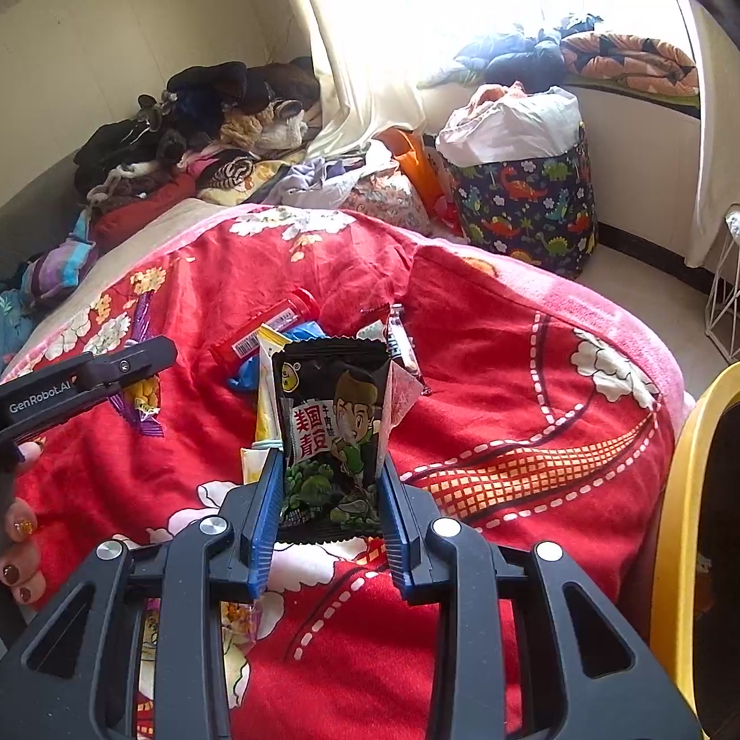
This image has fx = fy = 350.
Operator: Please work out how wide the black snack packet at (330, 383) is. In mm, please.
Robot: 35 mm
Operator: Can you estimate how far the black snack packet at (330, 383) is from the dinosaur-print basket at (526, 209) (mm)?
Robot: 1055 mm
Operator: The black snack packet at (330, 383) — depth (mm)?
Robot: 115 mm
Operator: Which is closer: the dinosaur-print basket at (526, 209), the barcode at (245, 345)?
Robot: the barcode
